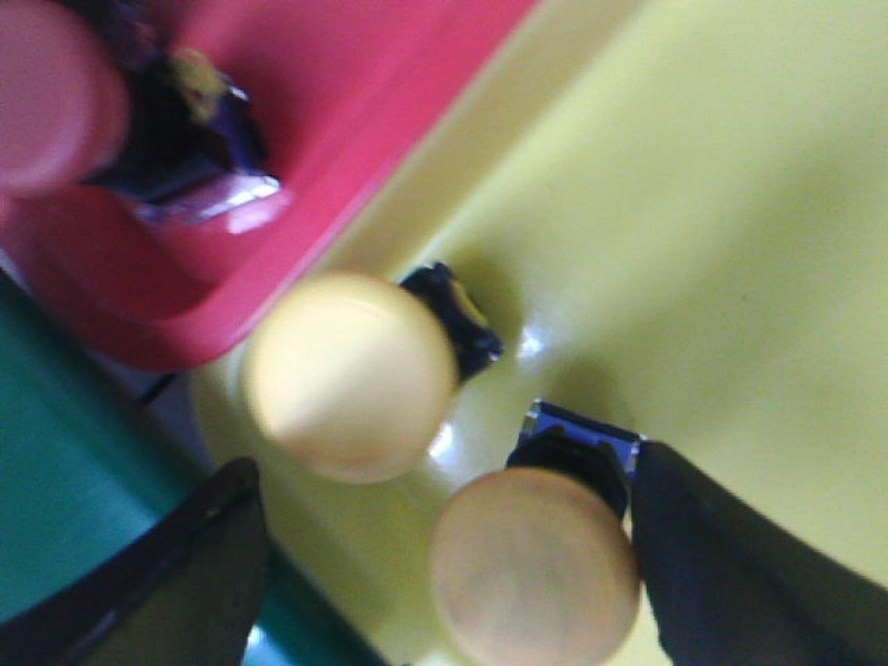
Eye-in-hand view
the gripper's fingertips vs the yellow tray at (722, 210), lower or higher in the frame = Lower
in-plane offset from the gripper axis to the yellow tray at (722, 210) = Right by 7.2 centimeters, then up by 3.5 centimeters
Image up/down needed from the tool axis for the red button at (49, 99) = Up
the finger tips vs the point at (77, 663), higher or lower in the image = Higher
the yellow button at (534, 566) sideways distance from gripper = Right by 1.3 centimeters
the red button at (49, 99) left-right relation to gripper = Left
